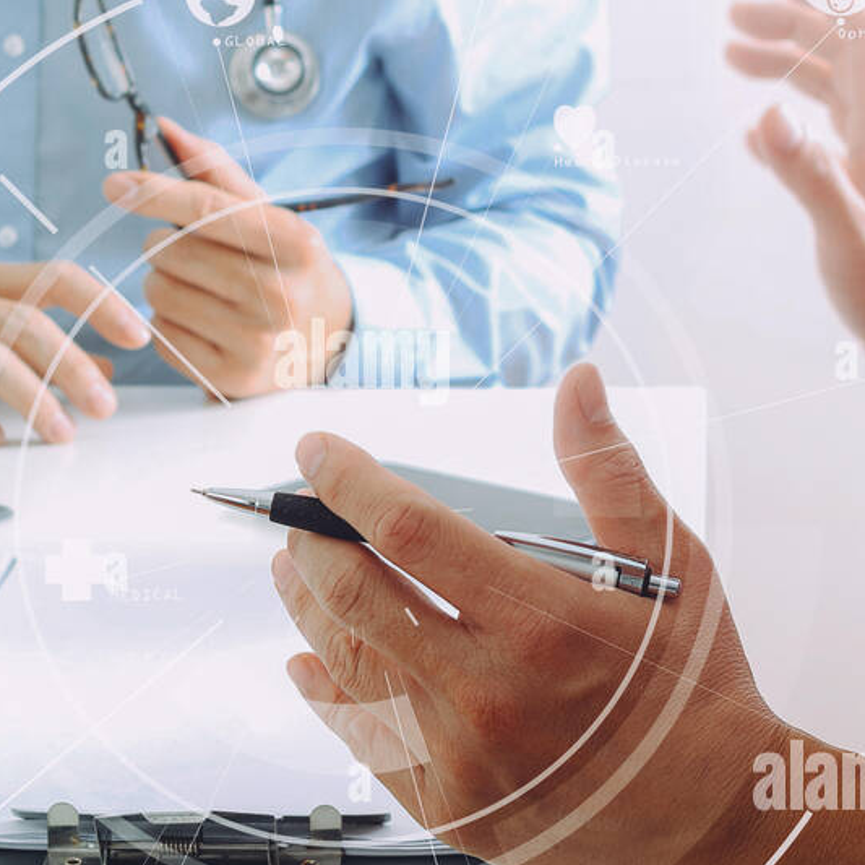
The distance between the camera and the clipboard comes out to 0.590 m.
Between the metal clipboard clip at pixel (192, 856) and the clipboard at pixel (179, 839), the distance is 0.007 m.
